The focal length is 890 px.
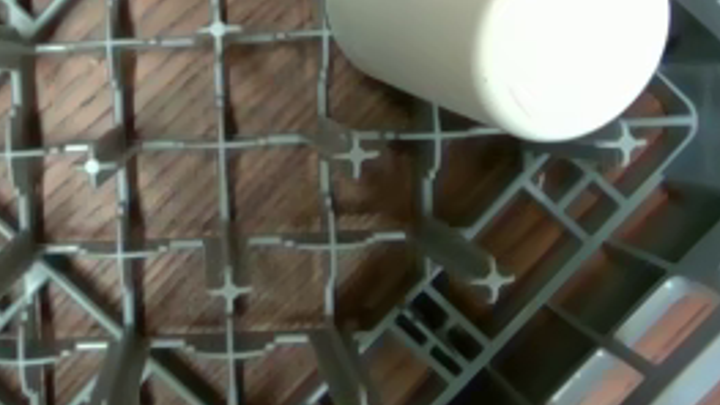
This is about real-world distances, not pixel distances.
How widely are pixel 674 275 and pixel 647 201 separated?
51mm

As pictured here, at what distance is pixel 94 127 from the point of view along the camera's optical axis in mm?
326

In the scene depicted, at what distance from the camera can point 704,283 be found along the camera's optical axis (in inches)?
11.16

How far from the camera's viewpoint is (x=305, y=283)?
0.347m

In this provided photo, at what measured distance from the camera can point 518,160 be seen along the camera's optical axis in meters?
0.348

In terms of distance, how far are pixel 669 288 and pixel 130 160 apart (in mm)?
185

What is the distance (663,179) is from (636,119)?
0.023 metres

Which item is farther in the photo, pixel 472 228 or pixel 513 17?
pixel 472 228

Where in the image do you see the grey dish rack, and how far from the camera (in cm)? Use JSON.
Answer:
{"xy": [214, 220], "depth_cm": 33.8}

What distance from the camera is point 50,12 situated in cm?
30.9

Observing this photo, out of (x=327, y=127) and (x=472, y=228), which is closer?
(x=327, y=127)

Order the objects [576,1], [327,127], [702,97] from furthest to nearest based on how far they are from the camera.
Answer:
[702,97], [327,127], [576,1]

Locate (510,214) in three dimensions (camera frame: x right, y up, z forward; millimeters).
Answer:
(54, -4, 352)

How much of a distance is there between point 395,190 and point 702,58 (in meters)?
0.111

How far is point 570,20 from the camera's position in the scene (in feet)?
0.769

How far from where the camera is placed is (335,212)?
34.4cm

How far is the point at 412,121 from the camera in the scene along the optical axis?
34.2cm

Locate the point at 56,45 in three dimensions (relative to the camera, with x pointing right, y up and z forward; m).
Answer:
(-0.112, 0.058, 0.312)
